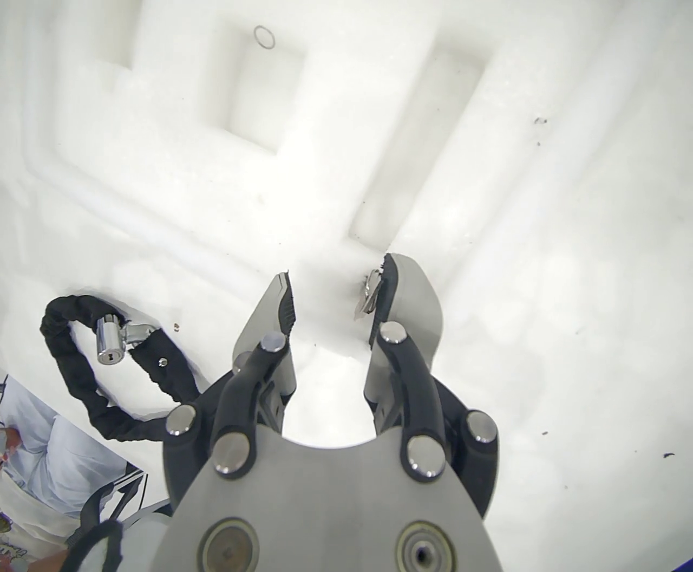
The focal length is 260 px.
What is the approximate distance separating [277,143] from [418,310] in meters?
0.129

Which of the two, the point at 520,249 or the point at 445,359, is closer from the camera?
the point at 520,249

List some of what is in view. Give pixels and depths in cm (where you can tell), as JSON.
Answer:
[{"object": "small silver key", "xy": [367, 292]}, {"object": "cylinder", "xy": [108, 346], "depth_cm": 20.4}]

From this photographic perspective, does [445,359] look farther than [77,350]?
No

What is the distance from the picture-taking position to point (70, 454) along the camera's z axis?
558 mm

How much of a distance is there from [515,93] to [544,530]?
347 millimetres

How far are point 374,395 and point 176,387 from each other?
222 mm

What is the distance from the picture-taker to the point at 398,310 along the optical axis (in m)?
0.096

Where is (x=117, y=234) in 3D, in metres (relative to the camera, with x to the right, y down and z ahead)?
(-0.191, -0.036, 0.218)

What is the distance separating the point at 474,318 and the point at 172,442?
0.164 m

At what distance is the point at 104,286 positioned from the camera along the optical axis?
245 mm

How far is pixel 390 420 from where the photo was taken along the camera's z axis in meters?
0.072

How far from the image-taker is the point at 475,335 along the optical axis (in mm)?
166

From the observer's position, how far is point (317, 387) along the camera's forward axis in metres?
0.215

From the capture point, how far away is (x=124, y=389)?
29.2cm

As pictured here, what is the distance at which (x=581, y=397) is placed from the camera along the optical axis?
0.521 ft

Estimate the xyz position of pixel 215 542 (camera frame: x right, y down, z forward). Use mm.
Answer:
(-23, 51, 45)

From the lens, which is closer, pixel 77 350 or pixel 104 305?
pixel 104 305
